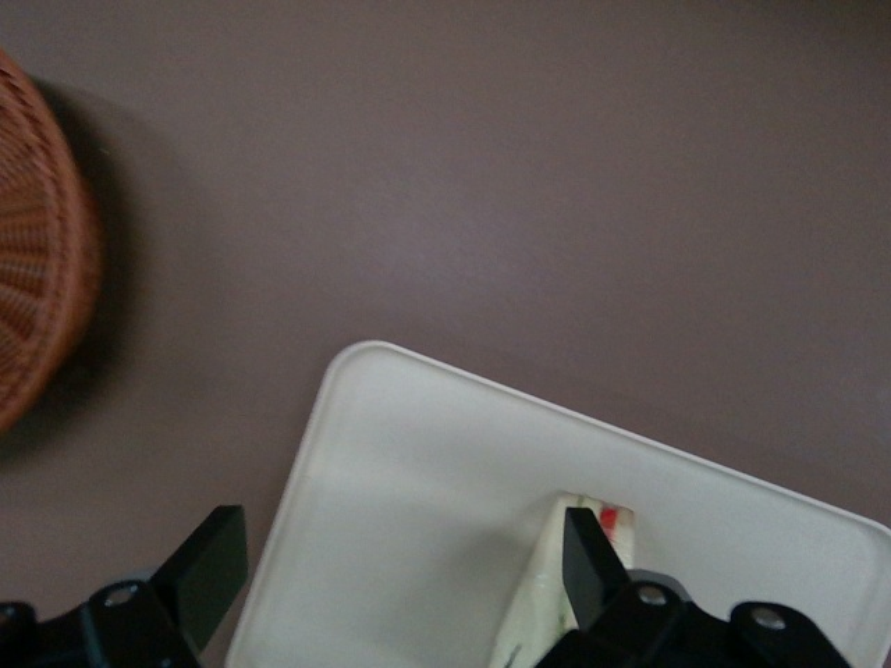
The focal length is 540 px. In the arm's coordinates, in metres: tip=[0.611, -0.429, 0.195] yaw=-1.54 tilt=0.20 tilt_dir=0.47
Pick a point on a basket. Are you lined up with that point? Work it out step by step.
Basket: pixel (32, 247)
Where the gripper would land: (454, 426)
Gap right in the picture ≈ -0.280 m
Gap up in the picture ≈ 0.123 m
Picture right, in the arm's axes = (cos(yaw), sin(yaw)) = (cos(-1.54), sin(-1.54)) = (0.031, -1.000)
Picture up, in the arm's axes = (-sin(yaw), cos(yaw)) = (1.000, 0.031)
Move = gap right × picture right + gap up × picture up = -0.280 × (0.031, -1.000) + 0.123 × (1.000, 0.031) = (0.114, 0.284) m
Target = tip + move = (0.611, -0.429) + (0.114, 0.284) = (0.725, -0.145) m
Distance to move = √(0.114² + 0.284²) = 0.306 m
Lined up (within 0.02 m)? 0.306 ≥ 0.02, so no
